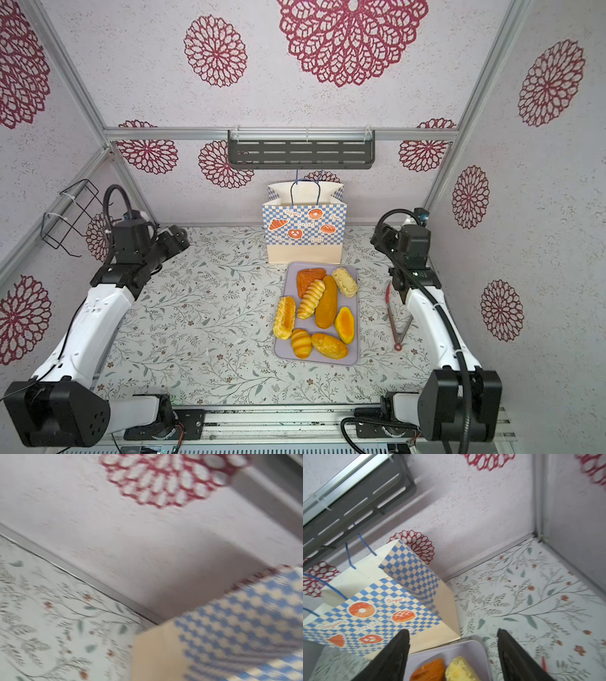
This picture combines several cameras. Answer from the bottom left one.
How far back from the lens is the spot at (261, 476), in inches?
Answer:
17.8 inches from the camera.
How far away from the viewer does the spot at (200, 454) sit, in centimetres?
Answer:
It's about 42.4 centimetres away.
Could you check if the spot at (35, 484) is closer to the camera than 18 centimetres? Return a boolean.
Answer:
False
